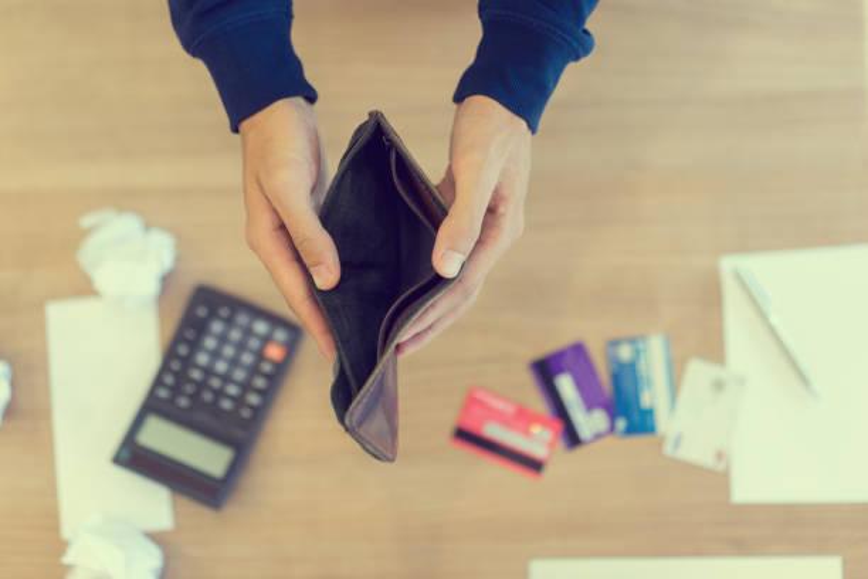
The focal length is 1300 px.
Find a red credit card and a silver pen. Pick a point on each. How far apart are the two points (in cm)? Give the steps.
Red credit card: at (507, 432), depth ~ 108.0 cm
Silver pen: at (772, 321), depth ~ 107.2 cm
Gap across the image ~ 23.7 cm
Depth gap = 108.0 - 107.2 = 0.8 cm
Total distance = sqrt(gap across the image**2 + depth gap**2) = sqrt(23.7**2 + 0.8**2) = 23.7 cm
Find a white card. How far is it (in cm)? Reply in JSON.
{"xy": [102, 410], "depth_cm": 108.7}
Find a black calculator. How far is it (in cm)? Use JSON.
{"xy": [209, 396], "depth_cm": 108.2}
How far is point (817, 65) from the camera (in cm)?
108.8
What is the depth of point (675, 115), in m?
1.090
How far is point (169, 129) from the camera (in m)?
1.094
